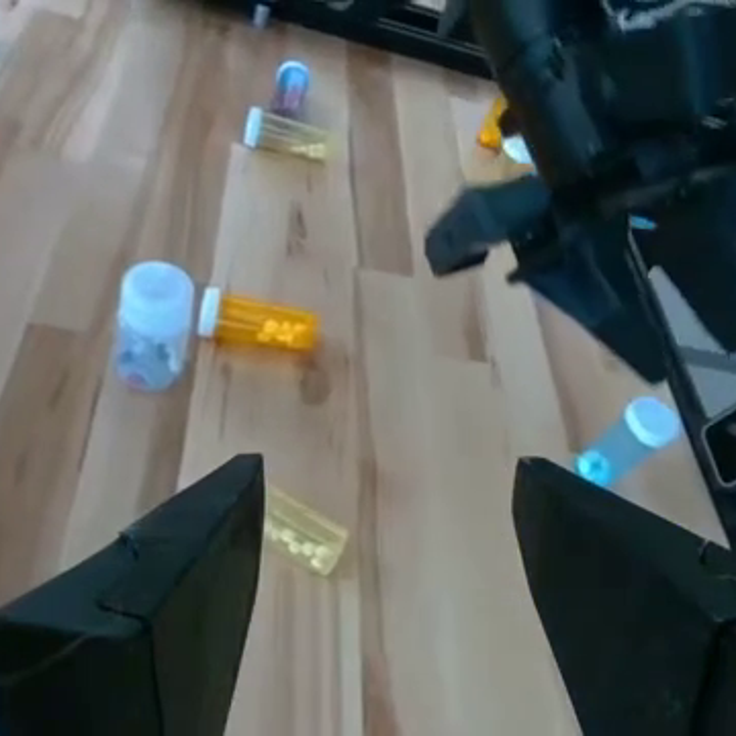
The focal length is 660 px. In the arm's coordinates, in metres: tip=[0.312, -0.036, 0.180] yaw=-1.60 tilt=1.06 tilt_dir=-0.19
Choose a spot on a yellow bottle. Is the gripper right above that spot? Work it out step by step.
Yellow bottle: at (240, 319)
Where the gripper would land: (230, 732)
Offset right in the image ≈ -0.019 m
Offset up in the image ≈ 0.198 m
Image right, in the arm's axes = (cos(yaw), sin(yaw)) = (cos(-1.60), sin(-1.60)) = (-0.029, -1.000)
Image up, in the arm's axes = (-sin(yaw), cos(yaw)) = (1.000, -0.029)
Move = offset right * image right + offset up * image up = -0.019 * (-0.029, -1.000) + 0.198 * (1.000, -0.029) = (0.199, 0.013) m
New position = tip + move = (0.312, -0.036) + (0.199, 0.013) = (0.511, -0.023) m
Distance to move = sqrt(0.199^2 + 0.013^2) = 0.199 m
Lined up (within 0.02 m)? 0.199 >= 0.02, so no
